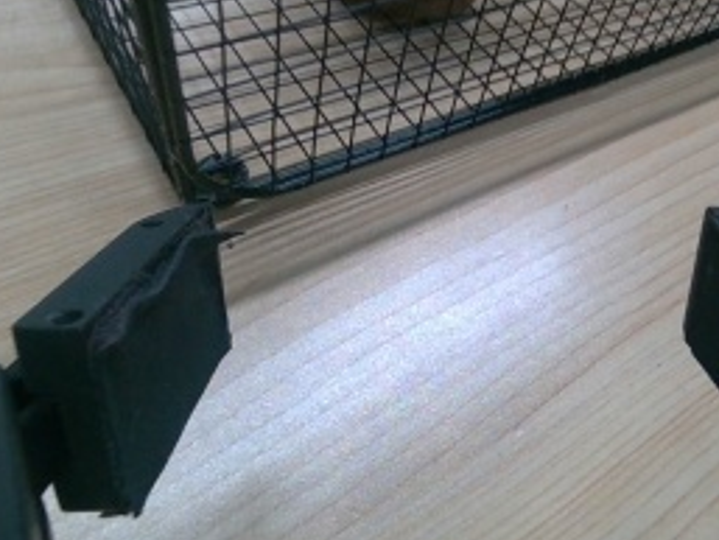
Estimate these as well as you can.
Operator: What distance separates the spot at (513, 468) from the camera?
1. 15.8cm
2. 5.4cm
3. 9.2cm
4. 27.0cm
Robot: 1.
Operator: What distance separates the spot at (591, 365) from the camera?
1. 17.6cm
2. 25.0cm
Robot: 1.
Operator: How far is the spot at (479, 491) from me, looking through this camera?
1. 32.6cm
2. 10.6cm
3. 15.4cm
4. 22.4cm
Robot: 3.
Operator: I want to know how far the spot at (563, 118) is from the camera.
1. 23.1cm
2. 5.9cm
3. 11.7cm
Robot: 1.
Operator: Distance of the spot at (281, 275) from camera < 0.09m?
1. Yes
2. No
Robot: 2.
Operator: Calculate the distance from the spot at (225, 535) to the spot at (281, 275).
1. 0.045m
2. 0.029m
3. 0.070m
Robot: 3.
